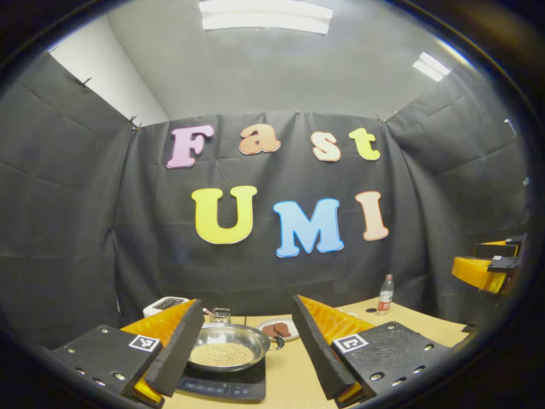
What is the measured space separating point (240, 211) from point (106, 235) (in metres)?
0.788

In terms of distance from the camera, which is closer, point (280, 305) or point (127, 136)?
point (280, 305)

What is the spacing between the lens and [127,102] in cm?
122.1

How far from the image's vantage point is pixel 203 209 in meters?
0.919

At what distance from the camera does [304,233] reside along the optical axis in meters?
0.937

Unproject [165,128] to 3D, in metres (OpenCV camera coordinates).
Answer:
(-0.723, -0.611, 1.060)

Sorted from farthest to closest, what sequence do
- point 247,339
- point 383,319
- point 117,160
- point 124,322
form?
1. point 117,160
2. point 124,322
3. point 383,319
4. point 247,339

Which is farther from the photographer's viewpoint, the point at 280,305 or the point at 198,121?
the point at 198,121

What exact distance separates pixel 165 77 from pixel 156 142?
4.750ft

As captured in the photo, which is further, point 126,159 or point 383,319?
point 126,159

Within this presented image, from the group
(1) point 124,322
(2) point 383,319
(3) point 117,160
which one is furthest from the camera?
(3) point 117,160

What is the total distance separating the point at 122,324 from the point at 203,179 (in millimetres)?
1110

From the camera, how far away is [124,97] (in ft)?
3.789

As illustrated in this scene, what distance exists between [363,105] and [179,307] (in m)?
2.976

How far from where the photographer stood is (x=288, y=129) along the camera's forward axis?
113.4 centimetres

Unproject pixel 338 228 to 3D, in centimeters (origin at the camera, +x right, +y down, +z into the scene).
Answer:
(35.5, 14.4, 95.9)

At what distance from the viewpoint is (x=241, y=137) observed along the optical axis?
3.570 ft

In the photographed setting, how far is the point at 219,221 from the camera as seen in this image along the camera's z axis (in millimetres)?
923

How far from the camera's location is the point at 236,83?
6.049 ft

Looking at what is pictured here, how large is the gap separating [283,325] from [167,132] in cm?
142.2

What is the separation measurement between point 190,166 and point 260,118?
59.2cm

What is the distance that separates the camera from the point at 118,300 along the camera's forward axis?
0.692 meters

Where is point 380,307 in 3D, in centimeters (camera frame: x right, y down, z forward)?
(49.8, 50.7, 62.3)
